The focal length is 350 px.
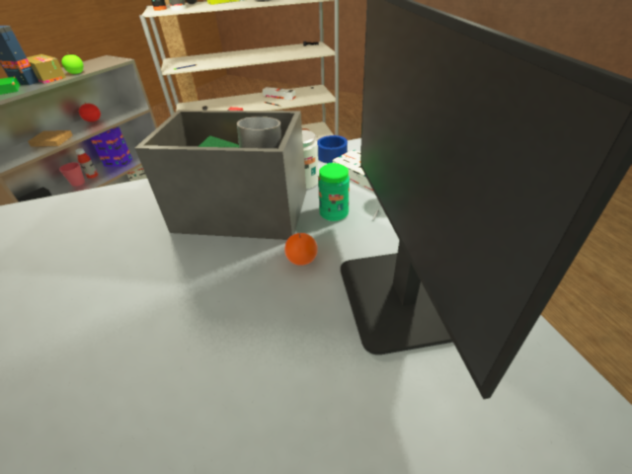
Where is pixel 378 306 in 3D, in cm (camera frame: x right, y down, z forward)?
(11.4, 12.6, 63.9)

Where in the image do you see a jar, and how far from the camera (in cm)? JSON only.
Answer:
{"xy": [334, 192], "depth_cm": 78.9}

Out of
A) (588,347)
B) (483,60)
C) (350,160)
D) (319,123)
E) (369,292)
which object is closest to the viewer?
(483,60)

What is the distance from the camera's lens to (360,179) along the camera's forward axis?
954 millimetres

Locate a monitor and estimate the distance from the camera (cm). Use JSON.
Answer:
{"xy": [477, 181], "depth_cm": 33.2}

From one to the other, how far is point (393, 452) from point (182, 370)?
342 mm

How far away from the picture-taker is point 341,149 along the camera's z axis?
1.039 meters

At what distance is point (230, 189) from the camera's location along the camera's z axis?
733 millimetres

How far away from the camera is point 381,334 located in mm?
595

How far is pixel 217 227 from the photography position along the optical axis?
0.809 meters

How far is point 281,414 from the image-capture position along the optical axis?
512 millimetres

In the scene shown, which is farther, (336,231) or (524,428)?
(336,231)

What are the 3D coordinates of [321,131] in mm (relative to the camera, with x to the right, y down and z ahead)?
(33, -643, 2158)

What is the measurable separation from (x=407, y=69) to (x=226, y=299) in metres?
0.497

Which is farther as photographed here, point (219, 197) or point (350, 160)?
point (350, 160)

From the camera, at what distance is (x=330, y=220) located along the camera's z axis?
0.846 m

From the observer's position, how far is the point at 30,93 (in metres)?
1.188

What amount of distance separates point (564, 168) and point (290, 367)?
0.468 meters

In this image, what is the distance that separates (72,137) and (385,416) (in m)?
1.510
